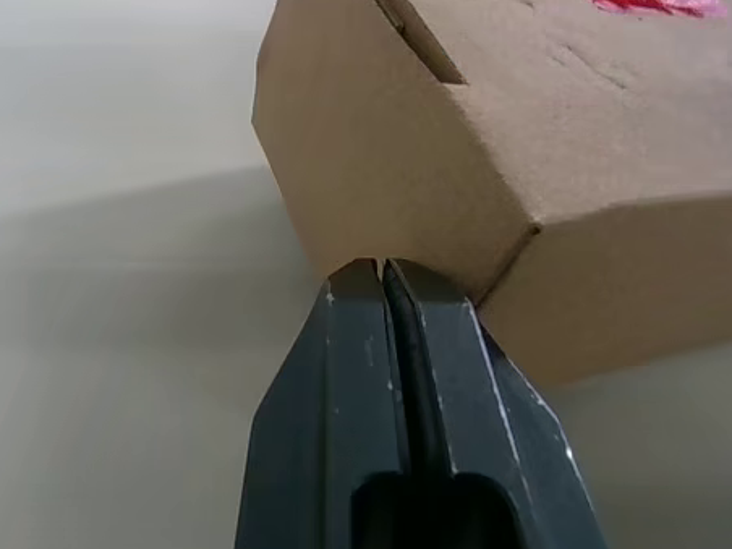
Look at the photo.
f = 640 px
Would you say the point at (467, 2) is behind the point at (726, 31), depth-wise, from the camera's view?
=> no
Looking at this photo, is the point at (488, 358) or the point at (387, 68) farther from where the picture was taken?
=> In terms of distance to the camera, between the point at (488, 358) and the point at (387, 68) the larger belongs to the point at (387, 68).
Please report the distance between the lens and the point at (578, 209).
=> The point at (578, 209) is at a depth of 8.2 cm.
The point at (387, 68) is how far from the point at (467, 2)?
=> The distance of the point at (467, 2) from the point at (387, 68) is about 2.6 cm.
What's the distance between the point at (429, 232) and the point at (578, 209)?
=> Measured in 3D, the distance from the point at (429, 232) to the point at (578, 209) is 2.2 cm.
